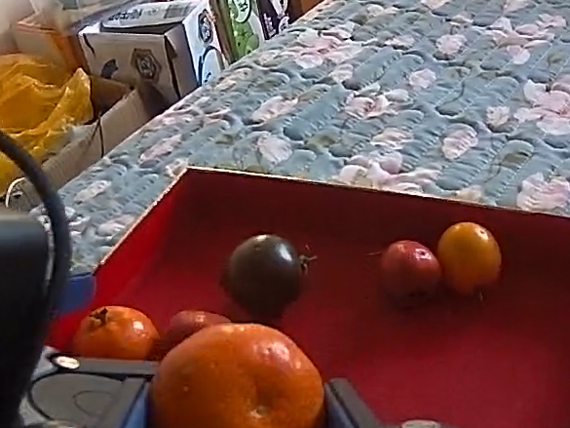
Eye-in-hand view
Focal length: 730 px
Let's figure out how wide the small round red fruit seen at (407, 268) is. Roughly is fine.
28 millimeters
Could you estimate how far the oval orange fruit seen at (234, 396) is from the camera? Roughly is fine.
122 millimeters
